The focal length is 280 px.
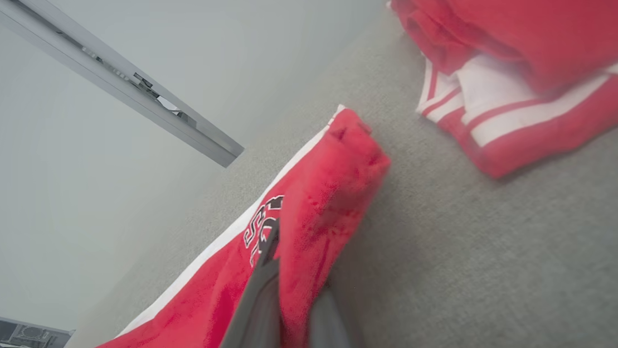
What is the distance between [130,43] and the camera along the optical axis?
0.449 meters

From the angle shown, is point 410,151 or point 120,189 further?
point 120,189

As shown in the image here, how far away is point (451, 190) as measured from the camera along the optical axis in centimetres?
12.4

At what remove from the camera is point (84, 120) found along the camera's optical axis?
0.499 m

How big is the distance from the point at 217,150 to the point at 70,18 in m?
0.338

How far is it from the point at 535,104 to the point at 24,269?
108.7cm

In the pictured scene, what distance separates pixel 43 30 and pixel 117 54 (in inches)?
4.45

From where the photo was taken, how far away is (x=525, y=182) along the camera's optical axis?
106 mm

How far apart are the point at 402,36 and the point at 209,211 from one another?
0.783 feet

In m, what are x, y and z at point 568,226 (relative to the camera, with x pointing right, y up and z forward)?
(0.085, -0.017, 0.092)

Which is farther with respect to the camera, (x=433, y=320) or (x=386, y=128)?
(x=386, y=128)

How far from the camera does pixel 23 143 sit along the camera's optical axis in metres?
0.490

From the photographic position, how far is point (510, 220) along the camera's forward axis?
10.4cm

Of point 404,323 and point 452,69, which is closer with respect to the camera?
point 404,323

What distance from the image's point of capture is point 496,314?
0.305 ft

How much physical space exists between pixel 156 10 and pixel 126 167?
0.336m

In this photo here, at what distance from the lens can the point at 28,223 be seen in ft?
1.971

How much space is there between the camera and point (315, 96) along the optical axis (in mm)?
260

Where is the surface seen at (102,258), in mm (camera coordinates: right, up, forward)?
(-587, -241, 732)

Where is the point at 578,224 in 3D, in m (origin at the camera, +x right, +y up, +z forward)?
(0.087, -0.016, 0.091)

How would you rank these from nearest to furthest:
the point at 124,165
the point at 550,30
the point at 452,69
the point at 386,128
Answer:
the point at 550,30
the point at 452,69
the point at 386,128
the point at 124,165

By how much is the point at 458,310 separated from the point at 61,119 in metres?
0.673

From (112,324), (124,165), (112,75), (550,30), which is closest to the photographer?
(550,30)
